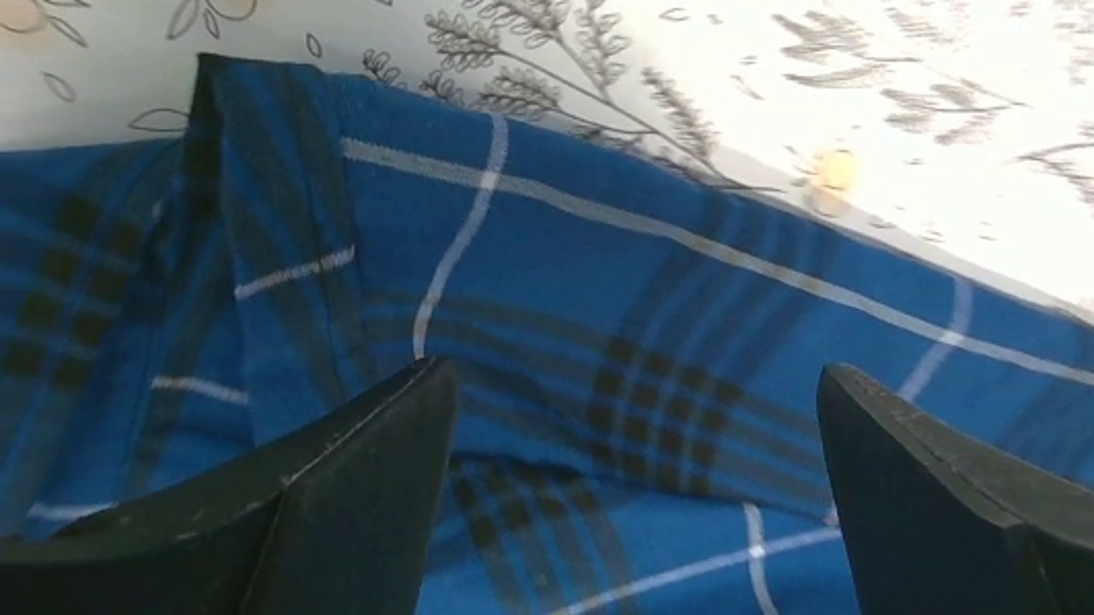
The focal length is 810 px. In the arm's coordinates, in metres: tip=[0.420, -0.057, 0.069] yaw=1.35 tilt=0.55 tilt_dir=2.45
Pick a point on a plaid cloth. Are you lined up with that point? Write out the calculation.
Plaid cloth: at (638, 601)
Where the gripper would land: (590, 299)
Error right in the picture ≈ 0.011 m
Error up in the picture ≈ -0.091 m
Picture right, in the arm's axes = (cos(yaw), sin(yaw)) = (cos(1.35), sin(1.35)) = (0.219, 0.976)
Picture up, in the arm's axes = (-sin(yaw), cos(yaw)) = (-0.976, 0.219)
Move = error right × picture right + error up × picture up = 0.011 × (0.219, 0.976) + (-0.091) × (-0.976, 0.219) = (0.091, -0.009) m
New position = tip + move = (0.420, -0.057) + (0.091, -0.009) = (0.511, -0.066) m
Distance to move = √(0.091² + (-0.009)²) = 0.091 m
Lined up (within 0.02 m)? 0.091 ≥ 0.02, so no
